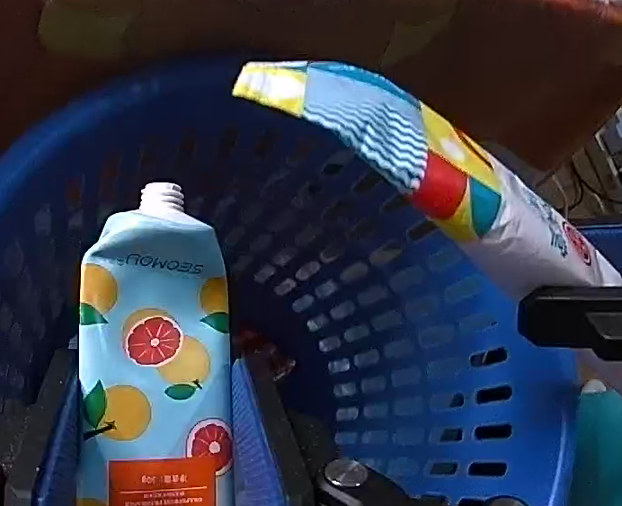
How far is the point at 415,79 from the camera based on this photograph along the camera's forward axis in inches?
10.34

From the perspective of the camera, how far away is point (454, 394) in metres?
0.28

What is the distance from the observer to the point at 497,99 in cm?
33.3

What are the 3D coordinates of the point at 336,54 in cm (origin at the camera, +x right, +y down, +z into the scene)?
(1.3, -7.8, 21.2)

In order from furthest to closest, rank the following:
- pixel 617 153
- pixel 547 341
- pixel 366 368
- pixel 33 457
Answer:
pixel 617 153 → pixel 366 368 → pixel 547 341 → pixel 33 457

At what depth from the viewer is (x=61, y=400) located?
0.09 metres

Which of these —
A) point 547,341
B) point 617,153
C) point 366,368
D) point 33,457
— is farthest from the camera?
point 617,153

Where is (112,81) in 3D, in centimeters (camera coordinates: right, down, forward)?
(-6.4, -5.7, 16.9)

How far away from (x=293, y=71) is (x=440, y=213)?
0.04 m

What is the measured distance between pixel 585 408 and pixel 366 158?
394 mm

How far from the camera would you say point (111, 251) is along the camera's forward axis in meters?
0.11

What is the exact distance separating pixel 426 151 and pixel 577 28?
22.6 cm

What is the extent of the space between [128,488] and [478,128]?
34.9cm

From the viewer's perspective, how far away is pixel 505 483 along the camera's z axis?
226 mm

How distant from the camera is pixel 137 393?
107 mm

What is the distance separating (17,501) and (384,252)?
9.52 inches

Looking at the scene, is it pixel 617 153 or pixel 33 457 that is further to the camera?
pixel 617 153

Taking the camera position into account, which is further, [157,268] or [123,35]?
[123,35]

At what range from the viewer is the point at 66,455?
0.09 metres

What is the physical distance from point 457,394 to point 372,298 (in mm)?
77

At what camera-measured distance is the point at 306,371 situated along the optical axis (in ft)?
1.28

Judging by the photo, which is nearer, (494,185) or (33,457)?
(33,457)

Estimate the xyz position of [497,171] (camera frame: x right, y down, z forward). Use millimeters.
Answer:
(47, -19, 131)
